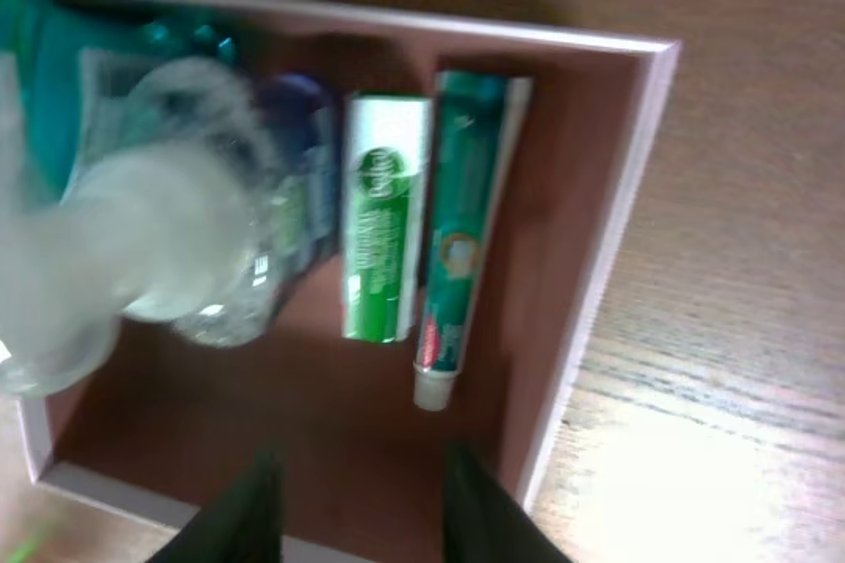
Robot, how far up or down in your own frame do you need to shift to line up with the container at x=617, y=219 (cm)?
Roughly 3.3 cm up.

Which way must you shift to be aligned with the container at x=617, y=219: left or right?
For the container at x=617, y=219, it's right.

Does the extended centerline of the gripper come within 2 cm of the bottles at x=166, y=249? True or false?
false

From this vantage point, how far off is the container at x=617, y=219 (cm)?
Maybe 12.4 cm.

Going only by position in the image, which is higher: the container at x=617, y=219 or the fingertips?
In the image, the container at x=617, y=219 appears higher than the fingertips.

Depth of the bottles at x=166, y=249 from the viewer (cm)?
I'd estimate 11.2 cm.

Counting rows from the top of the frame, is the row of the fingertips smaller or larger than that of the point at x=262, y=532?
The row number is smaller for the fingertips.

